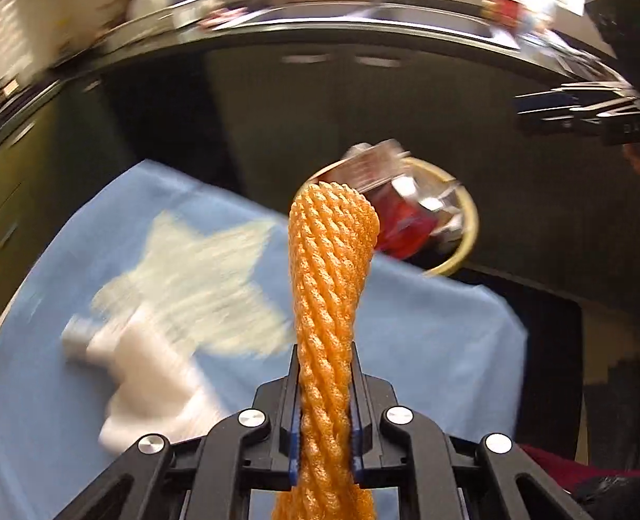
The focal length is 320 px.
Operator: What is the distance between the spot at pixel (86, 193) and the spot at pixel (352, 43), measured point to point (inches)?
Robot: Close to 56.4 inches.
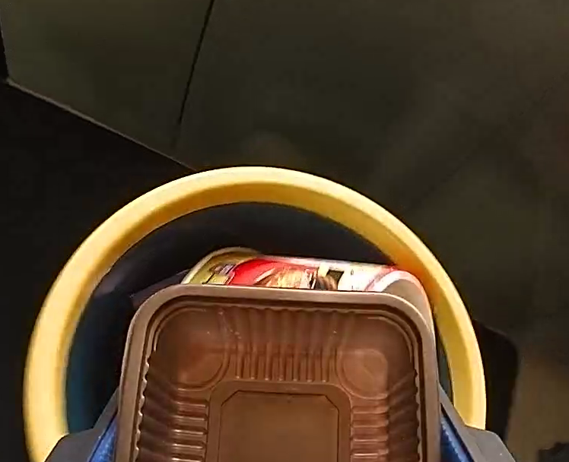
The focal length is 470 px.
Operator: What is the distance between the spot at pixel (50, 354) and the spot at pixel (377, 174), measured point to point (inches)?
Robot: Close to 24.8 inches.
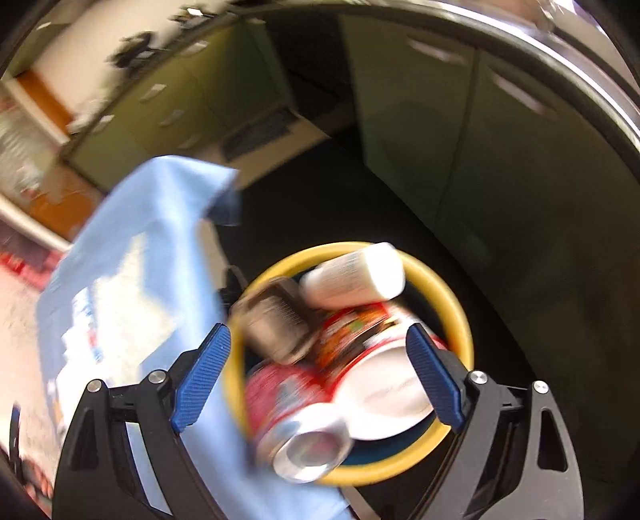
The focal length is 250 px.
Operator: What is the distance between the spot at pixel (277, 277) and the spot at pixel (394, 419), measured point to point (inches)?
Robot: Close to 6.8 inches.
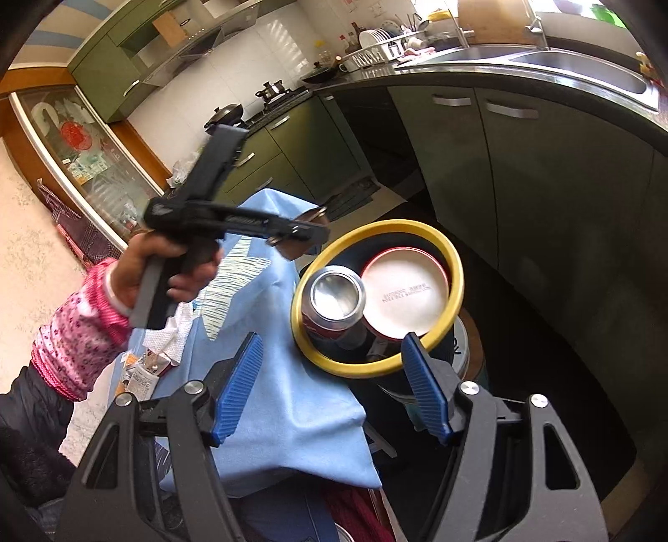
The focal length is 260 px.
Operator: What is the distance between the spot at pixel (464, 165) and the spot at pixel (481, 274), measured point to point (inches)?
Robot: Close to 17.7 inches.
